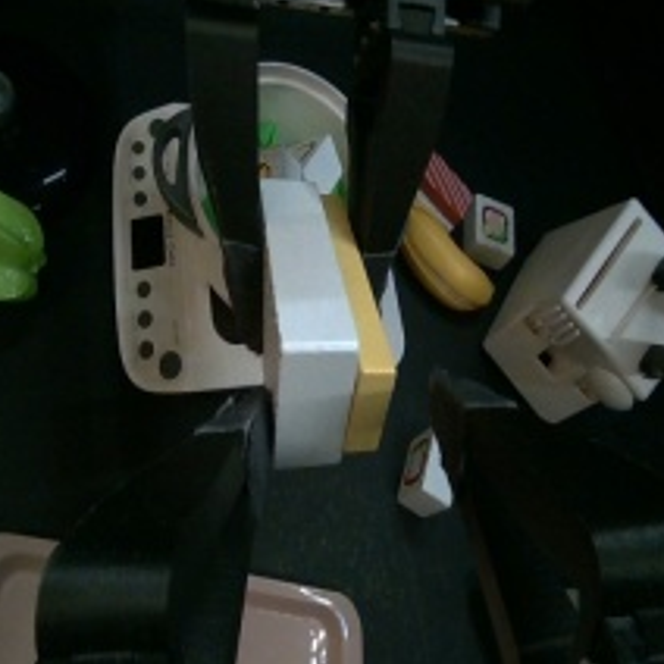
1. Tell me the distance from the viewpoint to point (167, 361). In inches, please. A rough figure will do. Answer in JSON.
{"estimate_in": 11}
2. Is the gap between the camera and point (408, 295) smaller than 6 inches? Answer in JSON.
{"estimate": false}
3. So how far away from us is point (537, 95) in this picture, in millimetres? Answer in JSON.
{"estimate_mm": 513}
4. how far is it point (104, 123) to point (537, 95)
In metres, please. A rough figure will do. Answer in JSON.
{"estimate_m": 0.42}
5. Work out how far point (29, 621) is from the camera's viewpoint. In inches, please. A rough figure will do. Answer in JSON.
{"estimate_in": 10}
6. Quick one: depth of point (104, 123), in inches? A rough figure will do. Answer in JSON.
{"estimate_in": 13}
